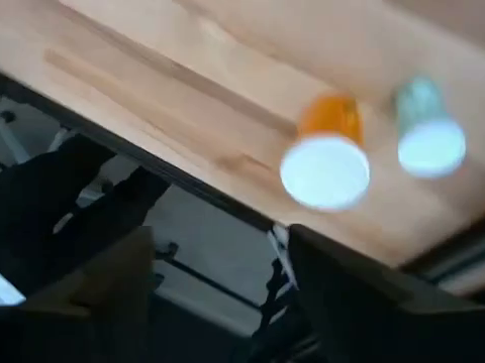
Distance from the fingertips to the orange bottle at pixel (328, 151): 9 centimetres.
